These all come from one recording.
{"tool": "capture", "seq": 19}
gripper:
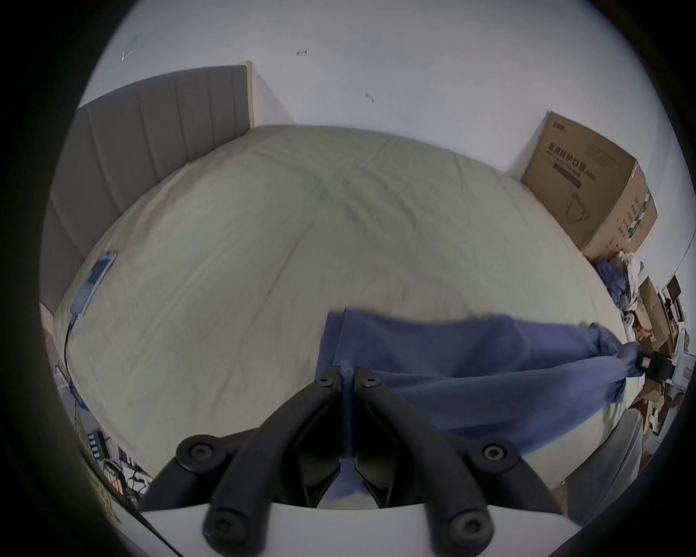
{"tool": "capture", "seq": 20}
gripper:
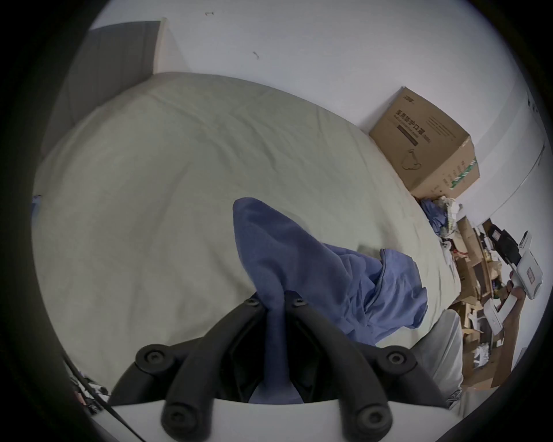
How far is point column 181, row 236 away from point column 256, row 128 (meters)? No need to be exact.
Roughly 0.34m

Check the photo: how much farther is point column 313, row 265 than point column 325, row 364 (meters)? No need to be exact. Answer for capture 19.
Roughly 0.07m

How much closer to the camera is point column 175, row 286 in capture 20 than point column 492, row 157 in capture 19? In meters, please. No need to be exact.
0.63m

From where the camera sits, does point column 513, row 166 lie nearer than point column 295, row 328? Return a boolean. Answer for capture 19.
False

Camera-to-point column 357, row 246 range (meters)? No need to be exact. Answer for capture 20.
Roughly 0.30m

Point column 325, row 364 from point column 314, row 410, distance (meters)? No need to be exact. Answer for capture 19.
Roughly 0.10m

